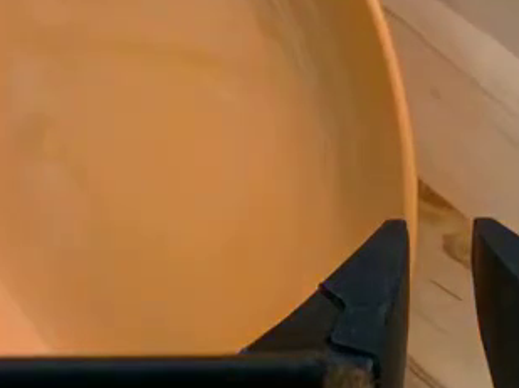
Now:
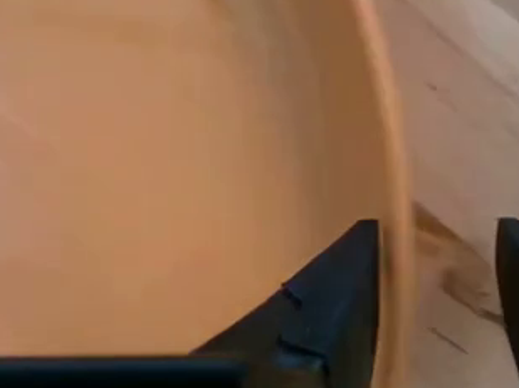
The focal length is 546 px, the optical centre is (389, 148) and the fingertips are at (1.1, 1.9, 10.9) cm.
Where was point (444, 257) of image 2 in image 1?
[443, 225]
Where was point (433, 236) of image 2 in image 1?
[433, 207]
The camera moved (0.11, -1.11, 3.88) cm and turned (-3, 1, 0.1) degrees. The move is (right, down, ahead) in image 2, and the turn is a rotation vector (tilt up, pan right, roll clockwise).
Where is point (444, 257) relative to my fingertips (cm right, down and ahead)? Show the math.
In image 1: (443, 225)
Lens distortion: small
Corrected for the turn = (443, 225) rotated by (3, -1, -0.1) degrees = (433, 196)
Parallax in y = 196 - 257 = -61 px
Pixels from centre = 196 - 148 = 48 px
Depth = (focal length * move down - pixels from centre * move ahead) / parallax = (546 * (-1.11) - 48 * 3.88) / (-61) = (-606.06 - 186.24) / (-61) = -792.3 / (-61) = 13.0 cm
Right of the camera = (x - centre x) * depth / focal length = (444 - 389) * 13.0 / 546 = 1.3 cm
Down from the camera = (y - centre y) * depth / focal length = (257 - 148) * 13.0 / 546 = 2.6 cm
From the fingertips = (right, down, depth) - fingertips = (1.3, 2.6, 13.0) - (1.1, 1.9, 10.9) = (0.2, 0.7, 2.1) cm
Between the fingers? no
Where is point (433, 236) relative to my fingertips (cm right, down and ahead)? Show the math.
In image 1: (433, 207)
Lens distortion: small
Corrected for the turn = (433, 207) rotated by (3, -1, -0.1) degrees = (423, 178)
Parallax in y = 178 - 236 = -58 px
Pixels from centre = 178 - 148 = 30 px
Depth = (focal length * move down - pixels from centre * move ahead) / parallax = (546 * (-1.11) - 30 * 3.88) / (-58) = (-606.06 - 116.4) / (-58) = -722.46 / (-58) = 12.5 cm
Right of the camera = (x - centre x) * depth / focal length = (433 - 389) * 12.5 / 546 = 1.0 cm
Down from the camera = (y - centre y) * depth / focal length = (236 - 148) * 12.5 / 546 = 2.0 cm
From the fingertips = (right, down, depth) - fingertips = (1.0, 2.0, 12.5) - (1.1, 1.9, 10.9) = (-0.1, 0.1, 1.6) cm
Between the fingers? maybe
